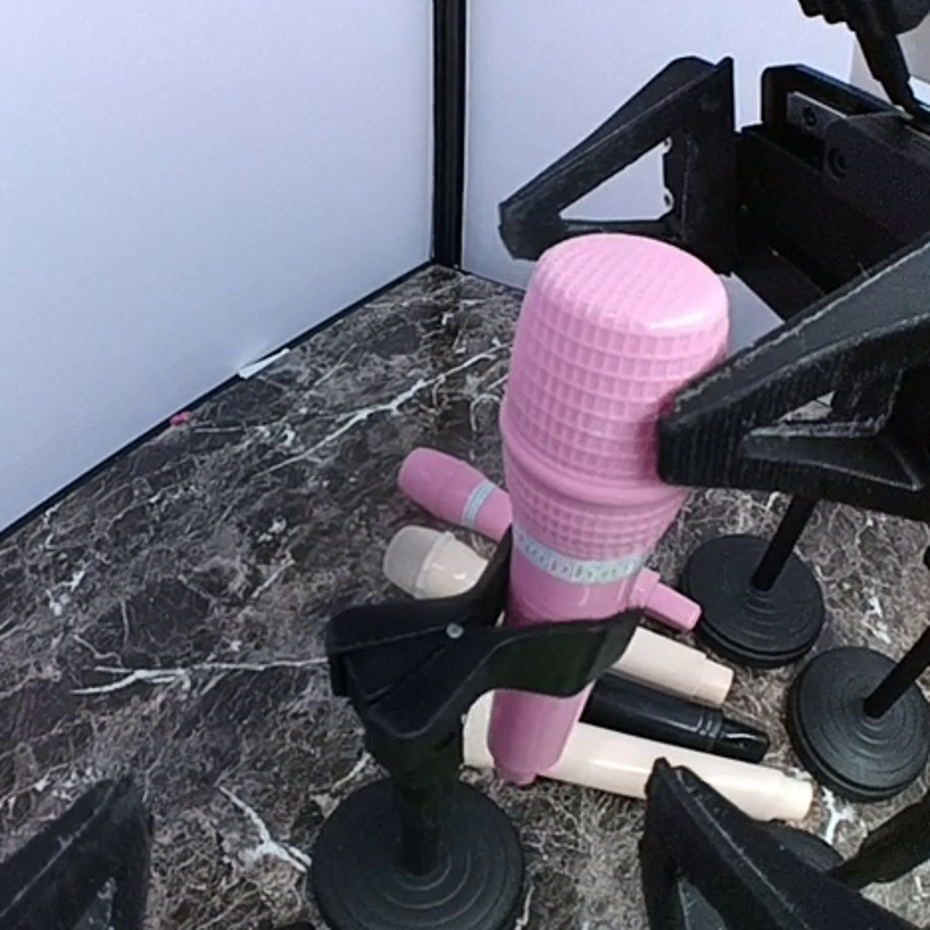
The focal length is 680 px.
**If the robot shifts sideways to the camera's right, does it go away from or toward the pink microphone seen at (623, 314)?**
Toward.

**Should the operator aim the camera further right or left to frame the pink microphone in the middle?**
Right.

